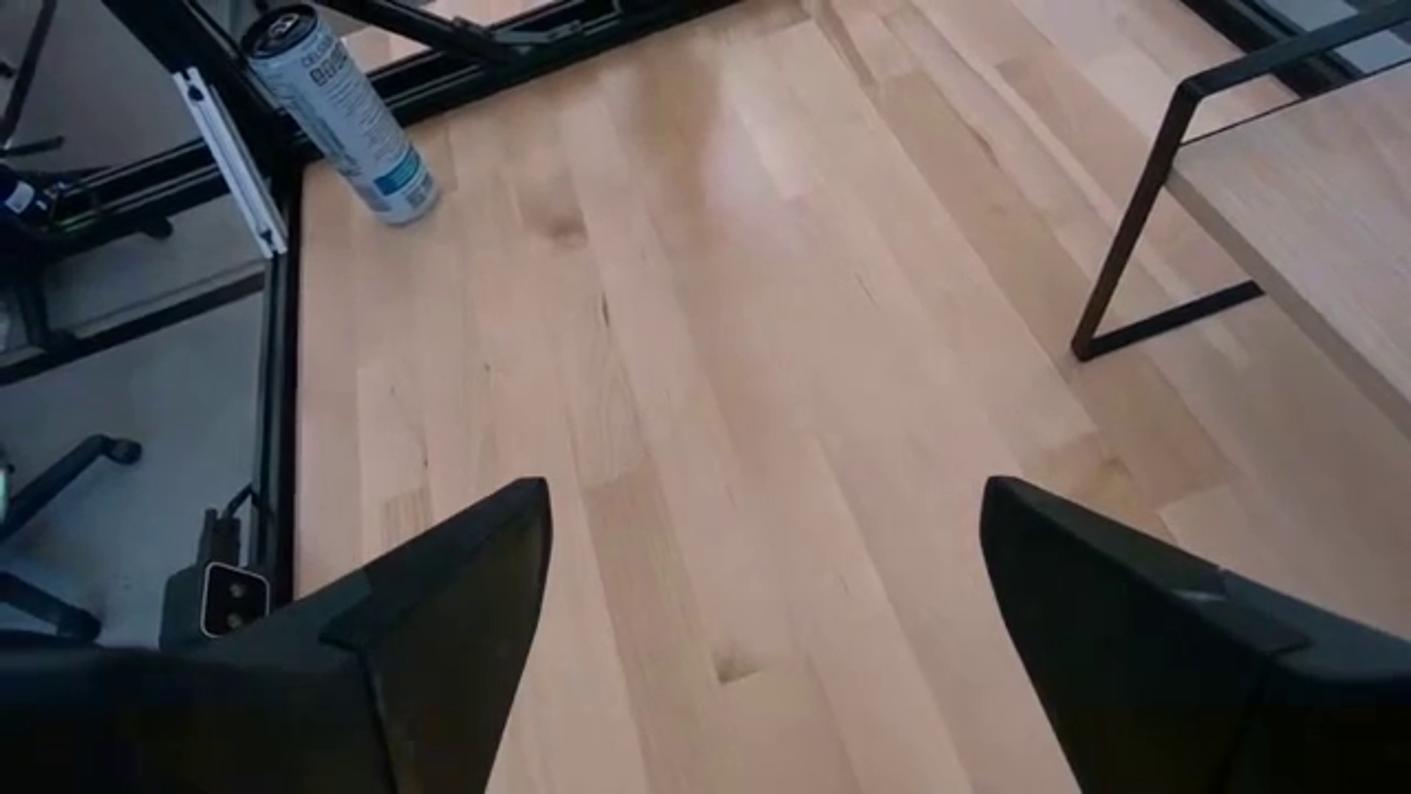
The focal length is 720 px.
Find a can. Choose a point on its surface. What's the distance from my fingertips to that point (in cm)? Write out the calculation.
Where the fingertips would meet: pixel (770, 517), depth ≈ 10.9 cm
Can: pixel (311, 76), depth ≈ 46.4 cm
Ahead = object depth − fingertip depth = 46.4 − 10.9 = 35.5 cm
Right of the fingertips ≈ -26.4 cm
Down from the fingertips ≈ -22.6 cm
Distance = √(ahead² + right² + down²) = √(35.5² + (-26.4)² + (-22.6)²) = 49.7 cm
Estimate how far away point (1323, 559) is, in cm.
33.4
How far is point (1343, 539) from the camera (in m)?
0.34
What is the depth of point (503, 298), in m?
0.52
